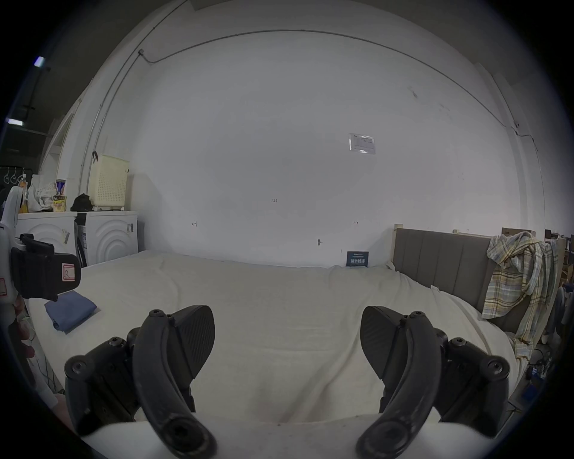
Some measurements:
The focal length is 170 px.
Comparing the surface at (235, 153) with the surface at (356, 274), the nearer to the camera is the surface at (356, 274).
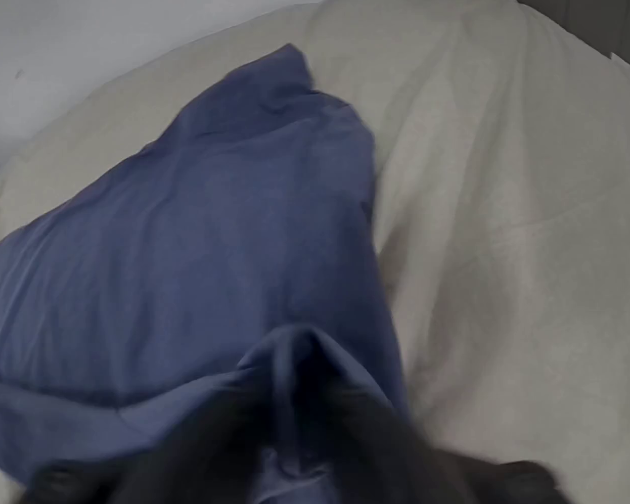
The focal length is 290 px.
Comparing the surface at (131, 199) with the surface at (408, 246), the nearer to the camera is the surface at (408, 246).
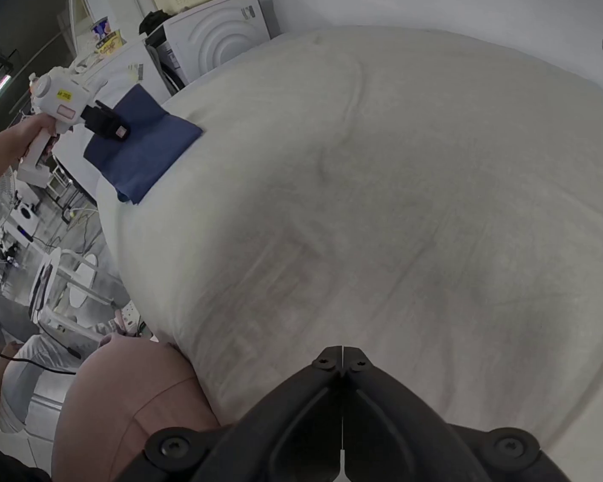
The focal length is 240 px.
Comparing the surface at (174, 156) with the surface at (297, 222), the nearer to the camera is the surface at (297, 222).
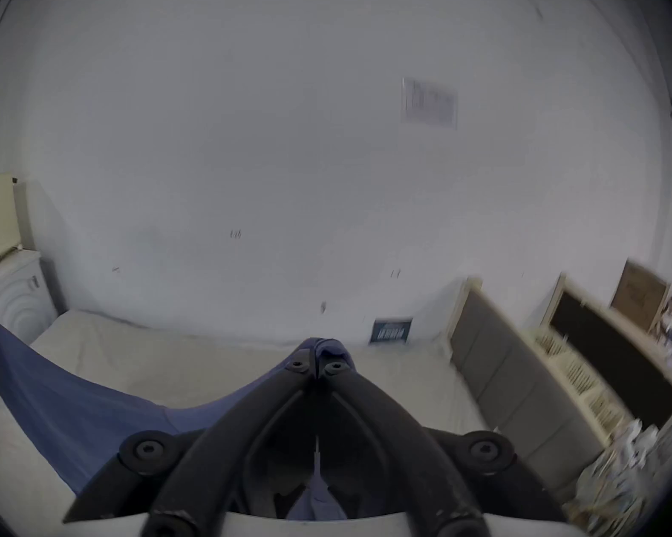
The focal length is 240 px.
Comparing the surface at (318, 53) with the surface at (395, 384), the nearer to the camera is the surface at (318, 53).
